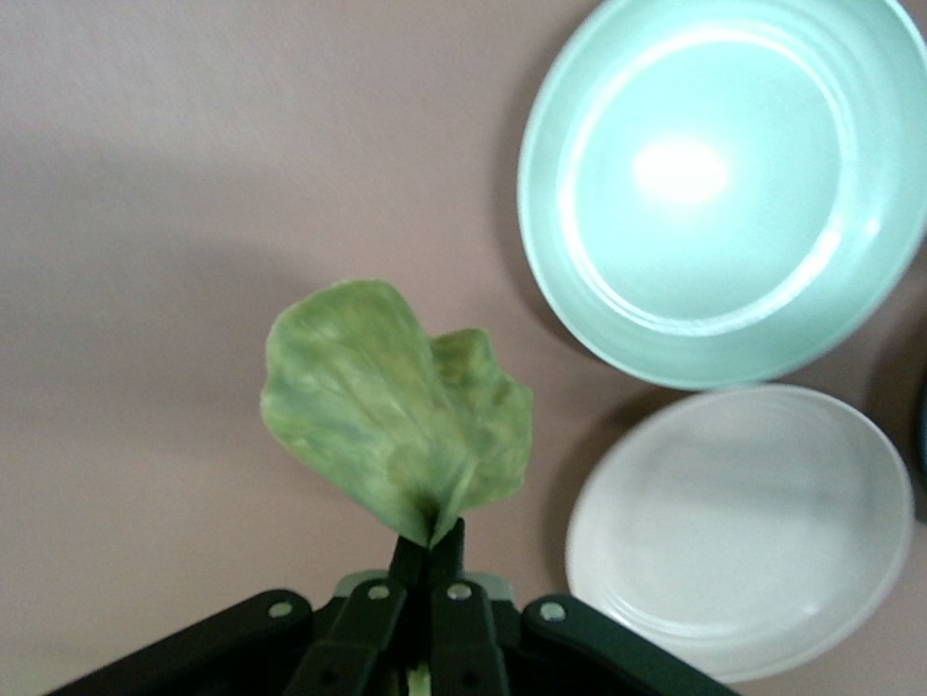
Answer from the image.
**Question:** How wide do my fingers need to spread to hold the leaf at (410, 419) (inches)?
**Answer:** 1.9 in

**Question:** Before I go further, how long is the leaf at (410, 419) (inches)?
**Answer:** 3.1 in

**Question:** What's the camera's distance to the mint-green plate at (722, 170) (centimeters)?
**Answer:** 27.4 cm

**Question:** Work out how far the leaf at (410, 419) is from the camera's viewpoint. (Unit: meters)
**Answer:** 0.141 m

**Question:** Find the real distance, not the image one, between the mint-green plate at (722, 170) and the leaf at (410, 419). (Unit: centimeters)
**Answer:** 22.0 cm

